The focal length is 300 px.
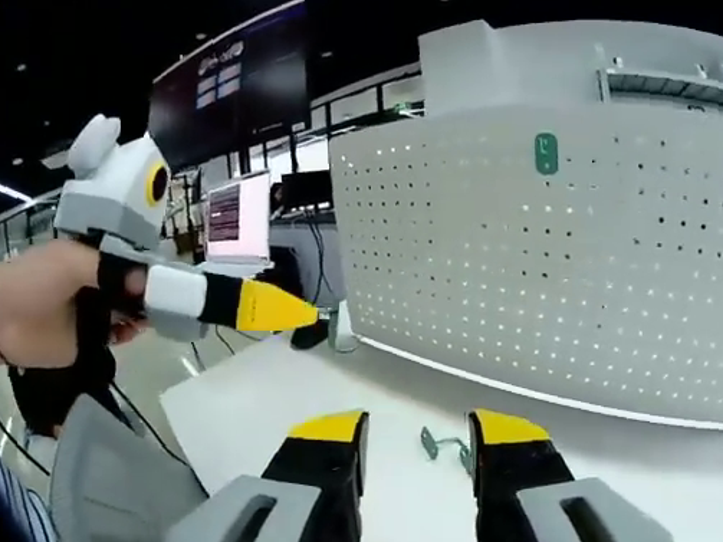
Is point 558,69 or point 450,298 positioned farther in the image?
point 558,69

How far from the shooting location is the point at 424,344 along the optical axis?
1.503ft

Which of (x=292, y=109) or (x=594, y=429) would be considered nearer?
(x=594, y=429)

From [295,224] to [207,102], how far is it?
6.671ft

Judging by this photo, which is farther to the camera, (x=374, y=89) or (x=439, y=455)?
(x=374, y=89)

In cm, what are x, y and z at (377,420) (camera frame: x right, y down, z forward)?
(1.5, 19.6, 36.5)

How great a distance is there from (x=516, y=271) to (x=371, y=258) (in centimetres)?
23.5

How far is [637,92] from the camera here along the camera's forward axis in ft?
4.335

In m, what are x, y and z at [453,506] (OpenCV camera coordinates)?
(0.078, 0.233, 0.222)

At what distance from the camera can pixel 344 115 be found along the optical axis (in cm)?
425.9

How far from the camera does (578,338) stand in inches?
11.05

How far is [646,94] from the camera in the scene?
50.31 inches

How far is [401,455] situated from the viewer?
0.304 m

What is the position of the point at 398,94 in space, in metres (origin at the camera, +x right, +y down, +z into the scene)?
(0.406, -2.333, 3.510)

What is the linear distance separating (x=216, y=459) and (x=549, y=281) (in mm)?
471

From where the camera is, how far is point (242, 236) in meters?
0.793

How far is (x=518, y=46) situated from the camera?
6.359ft

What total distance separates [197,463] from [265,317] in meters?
0.323

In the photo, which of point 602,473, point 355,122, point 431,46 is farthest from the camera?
point 355,122

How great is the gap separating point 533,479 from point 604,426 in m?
0.346

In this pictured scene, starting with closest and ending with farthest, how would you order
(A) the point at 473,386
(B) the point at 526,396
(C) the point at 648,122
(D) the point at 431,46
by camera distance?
(C) the point at 648,122 → (B) the point at 526,396 → (A) the point at 473,386 → (D) the point at 431,46

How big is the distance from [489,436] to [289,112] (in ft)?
2.158

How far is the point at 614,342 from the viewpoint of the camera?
0.247m
